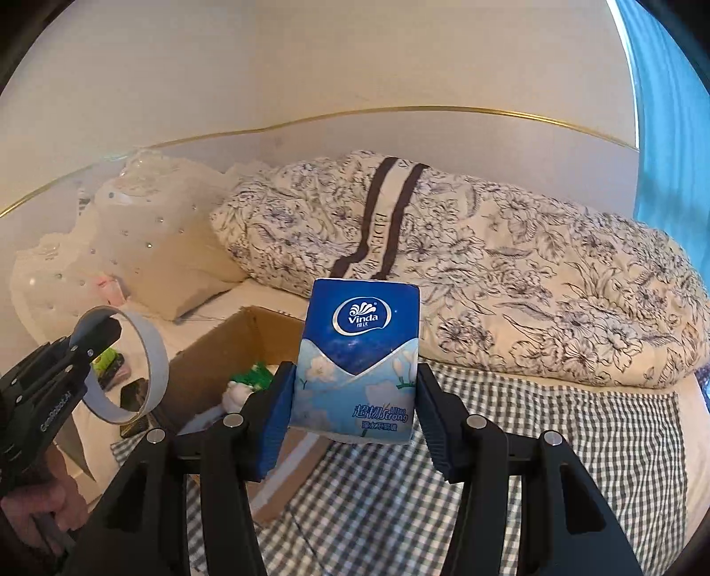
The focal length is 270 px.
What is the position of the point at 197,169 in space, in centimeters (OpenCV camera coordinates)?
(-76.3, -62.4, 106.5)

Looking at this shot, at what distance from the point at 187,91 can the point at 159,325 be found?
120.5 centimetres

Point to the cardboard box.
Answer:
(231, 355)

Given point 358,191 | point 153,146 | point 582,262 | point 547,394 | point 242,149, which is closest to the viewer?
point 547,394

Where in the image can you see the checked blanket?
(606,450)

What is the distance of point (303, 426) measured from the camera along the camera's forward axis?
9.6 centimetres

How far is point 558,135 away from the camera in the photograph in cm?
72.8

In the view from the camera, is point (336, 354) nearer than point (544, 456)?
No

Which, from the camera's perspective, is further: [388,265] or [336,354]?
[388,265]

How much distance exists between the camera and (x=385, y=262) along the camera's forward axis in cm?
72.2

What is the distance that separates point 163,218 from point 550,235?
140.1 centimetres

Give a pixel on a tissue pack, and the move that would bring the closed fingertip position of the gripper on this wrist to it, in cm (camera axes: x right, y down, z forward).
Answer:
[360, 359], offset (0.1, -1.4, -3.0)

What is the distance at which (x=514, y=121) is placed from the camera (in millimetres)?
803

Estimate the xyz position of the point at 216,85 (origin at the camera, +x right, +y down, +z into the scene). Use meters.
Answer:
(-0.767, -1.180, 1.031)

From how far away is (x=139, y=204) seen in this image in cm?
83.7

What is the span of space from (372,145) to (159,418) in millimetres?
1304

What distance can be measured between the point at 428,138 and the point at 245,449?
1.263m

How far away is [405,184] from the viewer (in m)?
0.753

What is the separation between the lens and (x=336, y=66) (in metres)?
1.028

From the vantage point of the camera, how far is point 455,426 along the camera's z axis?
6.9 centimetres
